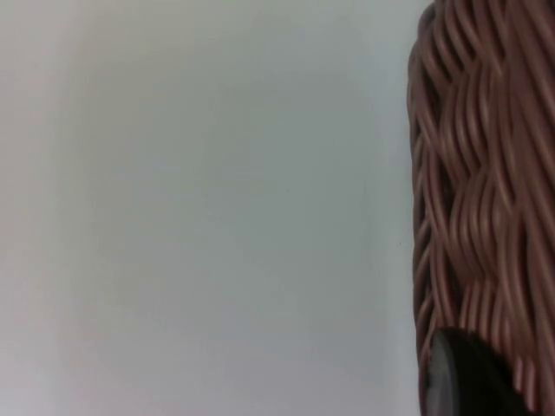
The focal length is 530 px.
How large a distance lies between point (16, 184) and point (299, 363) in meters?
0.225

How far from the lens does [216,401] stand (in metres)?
0.352

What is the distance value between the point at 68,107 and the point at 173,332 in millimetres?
172

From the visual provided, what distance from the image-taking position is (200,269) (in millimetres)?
370

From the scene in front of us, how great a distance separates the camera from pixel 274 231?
1.284 ft

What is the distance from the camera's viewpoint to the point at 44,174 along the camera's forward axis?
358mm

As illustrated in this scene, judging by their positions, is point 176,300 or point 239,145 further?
point 239,145

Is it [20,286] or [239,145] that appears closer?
[20,286]

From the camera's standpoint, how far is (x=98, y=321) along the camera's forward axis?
34.4 cm

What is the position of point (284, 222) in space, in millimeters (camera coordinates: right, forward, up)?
(3, 395, -3)

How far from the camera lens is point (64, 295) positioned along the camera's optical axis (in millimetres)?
343

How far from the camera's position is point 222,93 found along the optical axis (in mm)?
407

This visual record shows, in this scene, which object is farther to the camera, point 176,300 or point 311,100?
point 311,100

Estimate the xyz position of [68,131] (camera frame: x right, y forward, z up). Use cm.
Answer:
(-14.6, 36.9, 5.9)

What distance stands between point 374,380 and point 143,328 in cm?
16.7

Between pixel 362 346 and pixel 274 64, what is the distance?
0.750 feet

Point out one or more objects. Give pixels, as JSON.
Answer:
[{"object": "weave", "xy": [485, 173]}]

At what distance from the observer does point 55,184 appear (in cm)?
35.8
